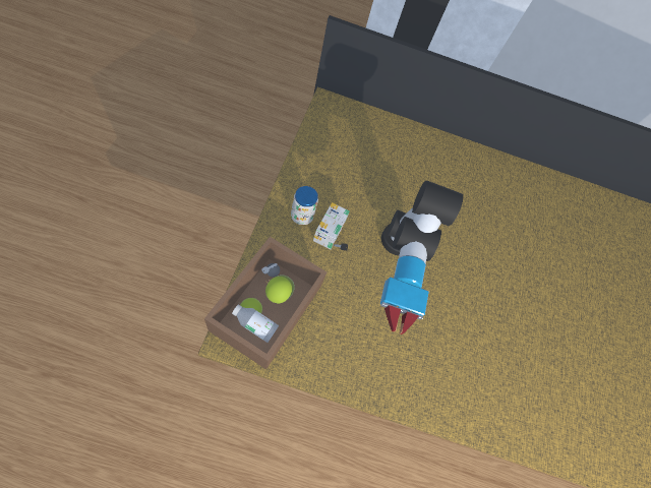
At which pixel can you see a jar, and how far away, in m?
(304,205), 1.267 m

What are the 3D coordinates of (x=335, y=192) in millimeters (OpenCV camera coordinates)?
(35, -184, 1456)

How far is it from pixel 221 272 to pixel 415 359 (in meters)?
1.123

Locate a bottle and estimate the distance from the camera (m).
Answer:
[255, 322], 1.083 m

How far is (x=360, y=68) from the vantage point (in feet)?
5.097

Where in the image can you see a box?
(331, 226)

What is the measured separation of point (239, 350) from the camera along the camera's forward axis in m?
1.131

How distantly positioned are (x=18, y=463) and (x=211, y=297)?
92.9cm

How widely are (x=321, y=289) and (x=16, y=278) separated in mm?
1484

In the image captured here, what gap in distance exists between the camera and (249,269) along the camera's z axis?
1145 millimetres

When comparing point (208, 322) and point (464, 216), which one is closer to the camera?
point (208, 322)

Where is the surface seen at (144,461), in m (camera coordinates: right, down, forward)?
(-0.711, 0.855, 1.597)

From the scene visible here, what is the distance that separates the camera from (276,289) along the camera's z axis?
1.098 m

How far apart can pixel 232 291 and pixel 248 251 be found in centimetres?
21.7

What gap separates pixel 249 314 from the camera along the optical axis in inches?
42.78

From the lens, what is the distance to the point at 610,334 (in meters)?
1.382

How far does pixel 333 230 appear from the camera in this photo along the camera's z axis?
1292 millimetres

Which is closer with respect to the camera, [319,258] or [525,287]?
[319,258]

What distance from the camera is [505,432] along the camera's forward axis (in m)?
1.173

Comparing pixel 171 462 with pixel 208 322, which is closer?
pixel 208 322
